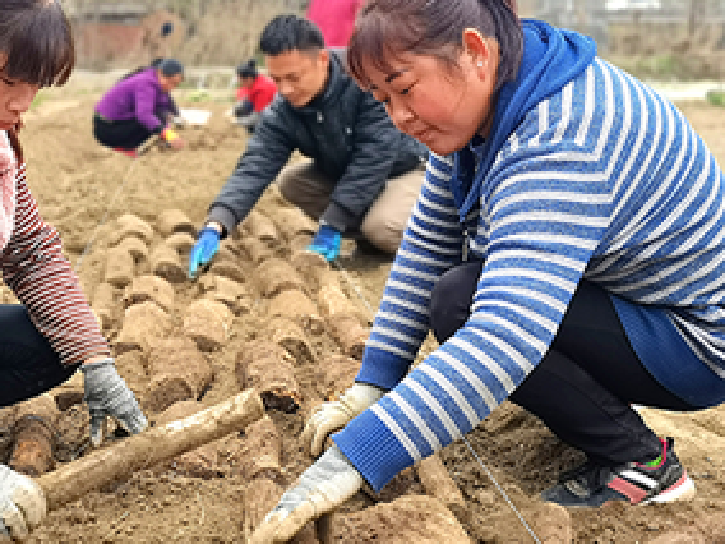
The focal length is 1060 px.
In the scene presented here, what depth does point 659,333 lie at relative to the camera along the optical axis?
263 cm

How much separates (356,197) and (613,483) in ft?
8.76

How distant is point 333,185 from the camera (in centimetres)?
594

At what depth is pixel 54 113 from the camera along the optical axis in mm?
12954

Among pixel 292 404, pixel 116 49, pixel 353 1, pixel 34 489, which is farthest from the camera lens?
pixel 116 49

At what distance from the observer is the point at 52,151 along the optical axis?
31.5 ft

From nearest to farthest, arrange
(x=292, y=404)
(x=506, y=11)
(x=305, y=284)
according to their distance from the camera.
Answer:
1. (x=506, y=11)
2. (x=292, y=404)
3. (x=305, y=284)

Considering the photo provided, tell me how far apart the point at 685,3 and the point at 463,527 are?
4627 cm

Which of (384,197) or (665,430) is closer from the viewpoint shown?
(665,430)

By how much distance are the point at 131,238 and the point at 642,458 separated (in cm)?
316

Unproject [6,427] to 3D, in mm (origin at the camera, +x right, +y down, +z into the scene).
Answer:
(-1008, 442, 2914)

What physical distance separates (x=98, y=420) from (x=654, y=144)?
5.04 ft

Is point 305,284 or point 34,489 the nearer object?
point 34,489

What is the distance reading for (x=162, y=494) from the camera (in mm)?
2626

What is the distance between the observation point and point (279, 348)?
3459 mm

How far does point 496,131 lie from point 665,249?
1.62ft

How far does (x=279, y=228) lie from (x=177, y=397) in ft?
8.29

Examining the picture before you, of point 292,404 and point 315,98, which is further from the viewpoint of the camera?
point 315,98

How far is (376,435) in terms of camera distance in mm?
2119

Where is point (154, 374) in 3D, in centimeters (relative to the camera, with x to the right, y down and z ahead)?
(-65, 32, 326)

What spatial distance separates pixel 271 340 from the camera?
359cm

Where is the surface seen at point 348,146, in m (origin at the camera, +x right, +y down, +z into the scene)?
(-0.08, -0.63, 5.38)

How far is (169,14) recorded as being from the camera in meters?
23.5
